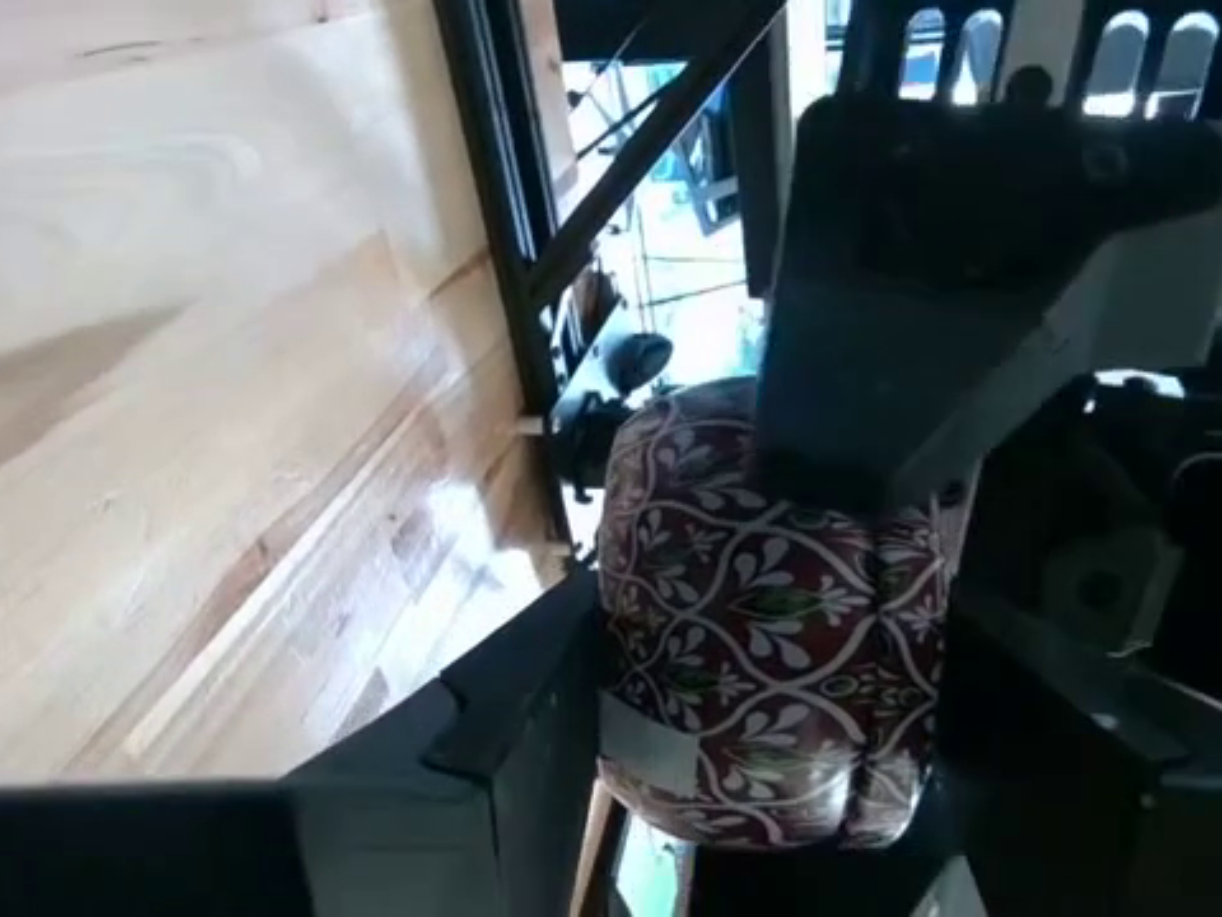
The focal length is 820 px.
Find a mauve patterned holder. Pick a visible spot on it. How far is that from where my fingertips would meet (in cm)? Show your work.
Where the fingertips would meet: pixel (770, 598), depth: about 10.9 cm
Mauve patterned holder: pixel (772, 599), depth: about 9.0 cm
Ahead = object depth - fingertip depth = 9.0 - 10.9 = -1.9 cm
Right of the fingertips: about -0.2 cm
Down from the fingertips: about -0.3 cm
Total distance = sqrt(ahead^2 + right^2 + down^2) = sqrt((-1.9)^2 + (-0.2)^2 + (-0.3)^2) = 1.9 cm
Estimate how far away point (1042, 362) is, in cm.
9.2
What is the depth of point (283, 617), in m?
0.327
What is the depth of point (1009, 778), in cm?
7.7
